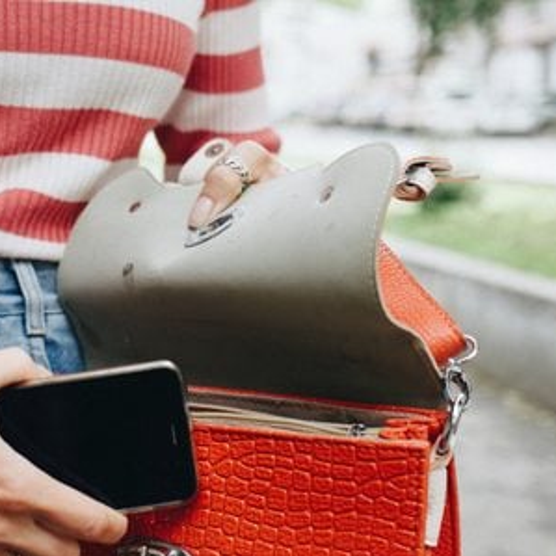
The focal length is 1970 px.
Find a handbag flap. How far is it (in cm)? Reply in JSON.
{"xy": [259, 285], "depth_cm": 97.6}
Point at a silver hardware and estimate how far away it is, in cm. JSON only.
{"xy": [456, 395], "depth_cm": 99.1}
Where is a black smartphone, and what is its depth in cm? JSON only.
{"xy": [106, 432], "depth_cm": 95.0}
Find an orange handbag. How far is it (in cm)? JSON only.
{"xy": [272, 508], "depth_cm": 95.8}
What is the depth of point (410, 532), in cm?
93.1
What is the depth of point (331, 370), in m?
0.987
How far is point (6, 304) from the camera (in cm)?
110.5
